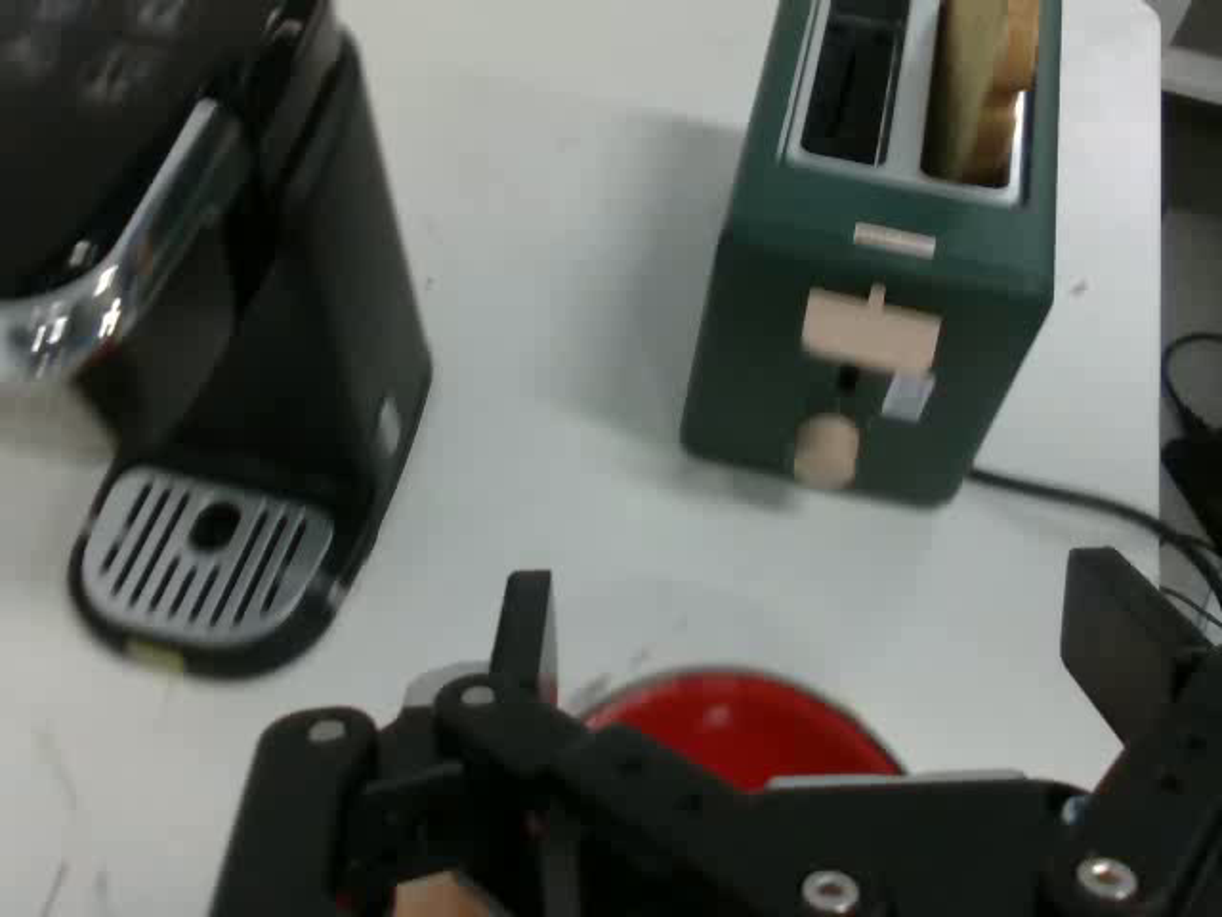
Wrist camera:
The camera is 47cm above the tabletop.
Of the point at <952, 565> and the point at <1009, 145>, the point at <1009, 145> is higher.
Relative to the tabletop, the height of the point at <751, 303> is 12cm.
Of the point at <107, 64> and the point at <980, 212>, the point at <980, 212> is lower.
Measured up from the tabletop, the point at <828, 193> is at 16cm.
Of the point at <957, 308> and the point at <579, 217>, the point at <957, 308> is higher.
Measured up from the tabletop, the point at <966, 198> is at 16cm.
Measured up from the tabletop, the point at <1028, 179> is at 16cm.
